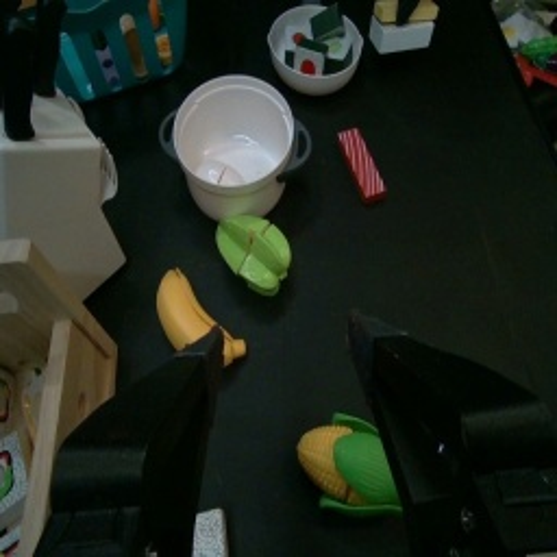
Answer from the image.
### depth check: the white pot vs the corn cob, which is farther
The white pot

### Tell me if the red block is wider than 1 centimetre.
Yes

